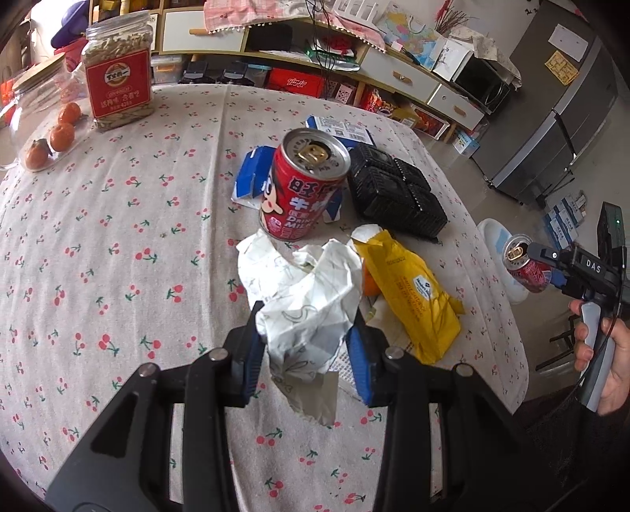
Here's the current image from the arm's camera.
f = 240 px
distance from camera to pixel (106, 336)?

Looks like 4.7 inches.

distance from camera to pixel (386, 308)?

Looks like 7.0 inches.

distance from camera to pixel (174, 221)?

Looks like 7.1 inches.

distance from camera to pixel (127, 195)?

Looks like 7.0 inches.

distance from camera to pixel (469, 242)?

Looks like 12.0 inches.

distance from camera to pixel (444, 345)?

Looks like 6.2 inches.

